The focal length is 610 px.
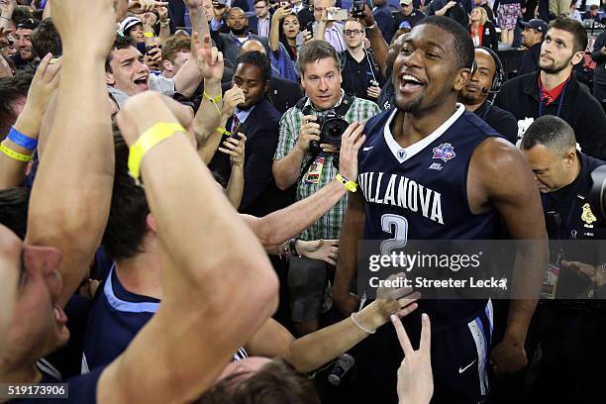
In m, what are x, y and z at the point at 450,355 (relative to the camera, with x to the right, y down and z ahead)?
(0.59, 0.62, 2.44)

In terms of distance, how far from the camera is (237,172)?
375 centimetres

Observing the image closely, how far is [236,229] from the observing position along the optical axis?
3.04 ft

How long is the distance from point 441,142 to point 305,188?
1432 mm

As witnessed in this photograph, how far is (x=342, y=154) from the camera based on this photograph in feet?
8.79

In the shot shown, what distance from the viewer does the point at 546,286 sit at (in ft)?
9.95

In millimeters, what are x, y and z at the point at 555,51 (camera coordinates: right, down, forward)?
(2046, -1218, 4914)

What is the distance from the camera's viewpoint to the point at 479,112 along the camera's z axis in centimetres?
417

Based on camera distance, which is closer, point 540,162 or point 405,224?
point 405,224

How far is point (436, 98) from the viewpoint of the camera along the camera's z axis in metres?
2.47

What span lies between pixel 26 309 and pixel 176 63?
14.6ft

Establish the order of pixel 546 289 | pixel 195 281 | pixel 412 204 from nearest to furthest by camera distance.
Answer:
pixel 195 281 → pixel 412 204 → pixel 546 289

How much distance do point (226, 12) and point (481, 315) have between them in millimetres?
8067

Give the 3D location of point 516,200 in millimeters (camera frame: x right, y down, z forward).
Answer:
(799, -6, 2268)

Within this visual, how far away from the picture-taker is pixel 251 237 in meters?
0.95

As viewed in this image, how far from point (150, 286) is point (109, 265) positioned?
26.2 inches

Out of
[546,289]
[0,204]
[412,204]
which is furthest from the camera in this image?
[546,289]

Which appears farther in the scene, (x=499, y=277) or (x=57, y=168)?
(x=499, y=277)

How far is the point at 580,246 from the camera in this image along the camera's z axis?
120 inches

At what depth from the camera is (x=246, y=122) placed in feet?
13.8

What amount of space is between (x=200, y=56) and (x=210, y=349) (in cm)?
252

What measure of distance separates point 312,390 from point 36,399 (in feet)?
1.79

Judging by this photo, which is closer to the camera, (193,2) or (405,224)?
(405,224)
